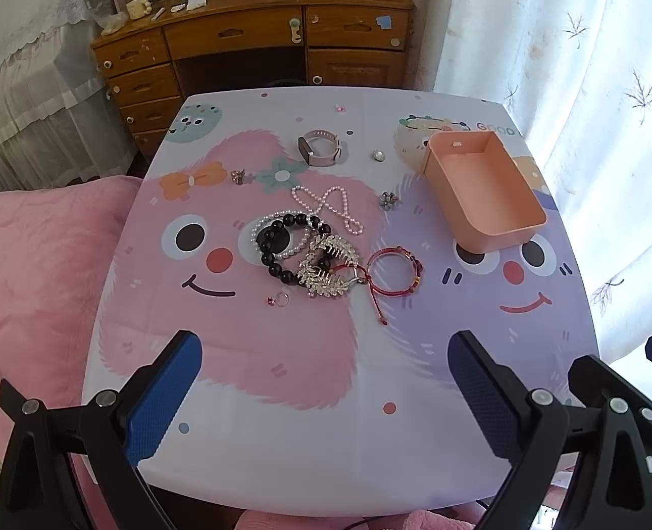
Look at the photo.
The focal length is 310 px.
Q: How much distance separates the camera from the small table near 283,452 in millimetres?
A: Judging by eye, the small table near 283,452 is 265 mm from the camera.
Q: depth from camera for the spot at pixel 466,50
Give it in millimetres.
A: The distance from the camera to the spot at pixel 466,50 is 526 mm.
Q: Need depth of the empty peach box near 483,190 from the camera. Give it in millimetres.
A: From the viewpoint of this photo, the empty peach box near 483,190 is 406 mm away.
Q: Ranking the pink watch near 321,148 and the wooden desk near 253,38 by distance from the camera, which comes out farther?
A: In this photo, of the pink watch near 321,148 and the wooden desk near 253,38, the more distant one is the wooden desk.
